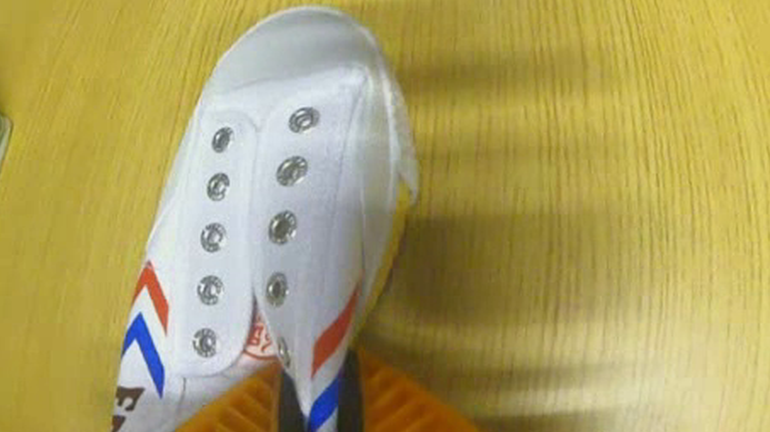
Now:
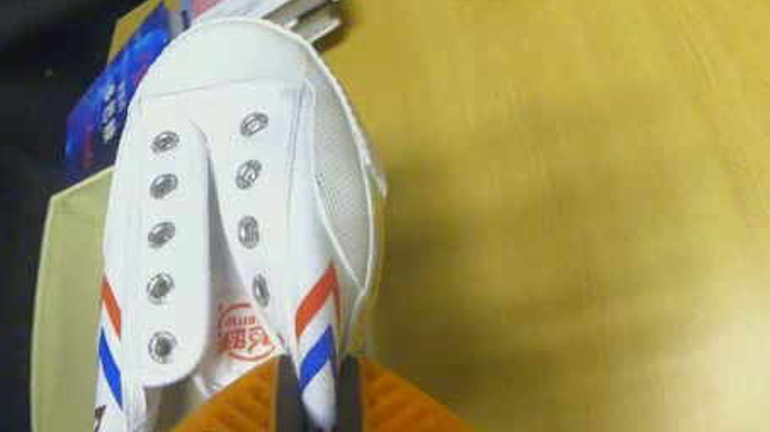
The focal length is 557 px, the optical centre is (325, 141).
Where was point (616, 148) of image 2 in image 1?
hidden
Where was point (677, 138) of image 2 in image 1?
[475, 155]
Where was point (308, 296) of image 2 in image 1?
moved
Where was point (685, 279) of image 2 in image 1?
hidden
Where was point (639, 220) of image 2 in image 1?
hidden
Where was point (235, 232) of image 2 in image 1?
moved
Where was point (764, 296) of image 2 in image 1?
out of view
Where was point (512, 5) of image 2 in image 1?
out of view
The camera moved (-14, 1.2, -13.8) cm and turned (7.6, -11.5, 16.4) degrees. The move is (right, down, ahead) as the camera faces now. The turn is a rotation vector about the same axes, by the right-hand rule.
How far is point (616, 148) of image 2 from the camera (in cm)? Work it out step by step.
Match in image 1: hidden, so can't triangulate
Depth ≈ 34.9 cm
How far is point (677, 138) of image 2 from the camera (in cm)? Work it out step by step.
Match in image 1: (475, 155)
Lens distortion: too large to triangulate
Depth ≈ 32.5 cm
